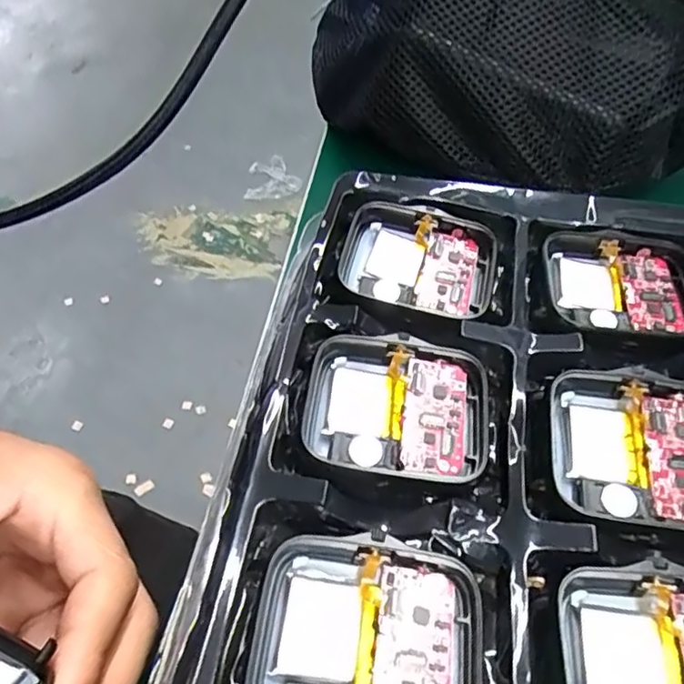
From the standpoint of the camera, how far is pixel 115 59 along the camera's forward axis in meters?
1.764

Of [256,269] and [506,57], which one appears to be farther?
[256,269]

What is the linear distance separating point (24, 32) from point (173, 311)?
1.143 m

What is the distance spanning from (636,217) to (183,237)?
120.0 centimetres

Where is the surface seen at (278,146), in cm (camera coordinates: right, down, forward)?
(-15.9, -49.2, 151.7)

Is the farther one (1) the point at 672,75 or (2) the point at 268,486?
(1) the point at 672,75

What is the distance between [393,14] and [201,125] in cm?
133.2

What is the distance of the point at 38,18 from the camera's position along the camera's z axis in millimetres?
1774

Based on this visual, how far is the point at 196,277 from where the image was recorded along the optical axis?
1.228 meters

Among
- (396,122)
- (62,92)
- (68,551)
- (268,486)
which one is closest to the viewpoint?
(268,486)

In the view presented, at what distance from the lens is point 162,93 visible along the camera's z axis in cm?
173.7

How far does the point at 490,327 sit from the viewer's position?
15.7 cm

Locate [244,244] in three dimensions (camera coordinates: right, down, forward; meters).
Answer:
(-0.210, -0.210, 1.292)

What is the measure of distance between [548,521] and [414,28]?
0.271m

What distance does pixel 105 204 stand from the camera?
134.1 centimetres

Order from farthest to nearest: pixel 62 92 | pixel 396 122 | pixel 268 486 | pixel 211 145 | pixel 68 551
1. pixel 62 92
2. pixel 211 145
3. pixel 396 122
4. pixel 68 551
5. pixel 268 486

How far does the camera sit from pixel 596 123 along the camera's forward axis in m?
0.307

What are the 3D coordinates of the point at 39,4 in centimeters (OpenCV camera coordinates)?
(-90.8, -101.4, 180.5)

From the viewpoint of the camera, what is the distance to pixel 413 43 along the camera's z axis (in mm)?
311

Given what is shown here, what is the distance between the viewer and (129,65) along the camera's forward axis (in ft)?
5.766

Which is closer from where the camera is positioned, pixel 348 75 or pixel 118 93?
pixel 348 75

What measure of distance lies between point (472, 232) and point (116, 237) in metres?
1.241

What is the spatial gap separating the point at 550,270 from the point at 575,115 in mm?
174
